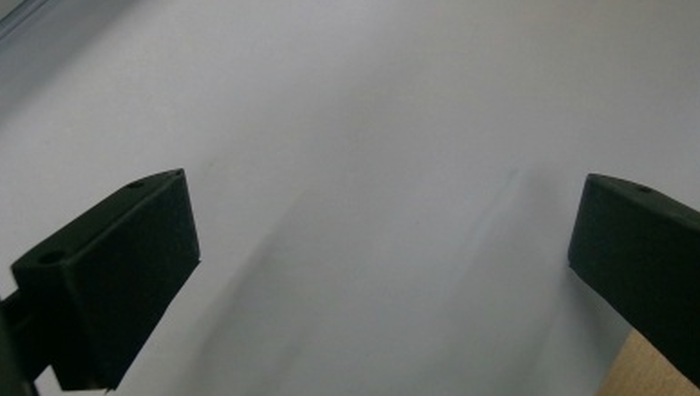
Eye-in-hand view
1. Give the depth of the surface at (512, 340) relative to the camera.
1. 17.7 cm
2. 9.9 cm
2
2. By how much does the camera's distance to the surface at (286, 51) exceed its distance to the surface at (456, 221)?
1. 10.2 cm
2. 7.0 cm
3. 4.8 cm
4. 3.3 cm
4
3. What is the distance between the surface at (149, 154) and the surface at (483, 156), measured point to point?
1. 6.8 cm
2. 11.3 cm
2
4. What's the depth of the surface at (483, 156) in this frame?
1. 5.6 cm
2. 8.2 cm
3. 17.2 cm
4. 11.9 cm
4
5. Could you check if the surface at (236, 384) is closer to the camera than 19 cm?
1. Yes
2. No
1
6. In terms of depth, which comes first from the camera: the surface at (163, 255) or the surface at (149, 154)?
1. the surface at (163, 255)
2. the surface at (149, 154)
1
